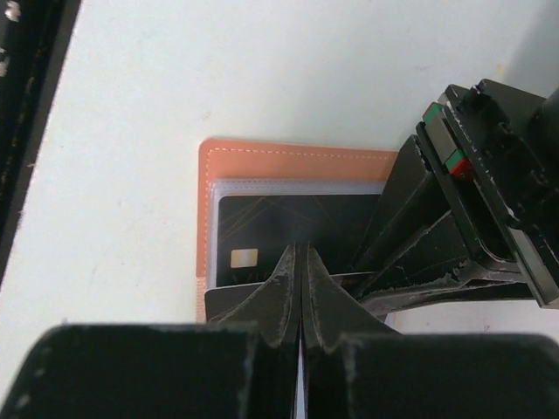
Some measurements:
**Given pixel (x=451, y=169) and pixel (x=82, y=160), return the one farther from the camera.**
pixel (x=82, y=160)

**Depth to pixel (x=58, y=44), please. Report lengths in inches.**
about 5.1 in

**how far pixel (x=348, y=60) from pixel (x=58, y=44)
Report lengths in inches.**
about 4.1 in

**Could you estimate how far pixel (x=151, y=179) is from the camera (inches)?**
about 5.9 in

**From where this photo was taken, how far away is pixel (x=492, y=247) (inches)?**
about 3.8 in

**How far is pixel (x=151, y=179) located from pixel (x=82, y=160) (inches)?**
about 1.0 in

**How far off is pixel (x=451, y=169) from pixel (x=409, y=300) (inches)?**
about 2.2 in

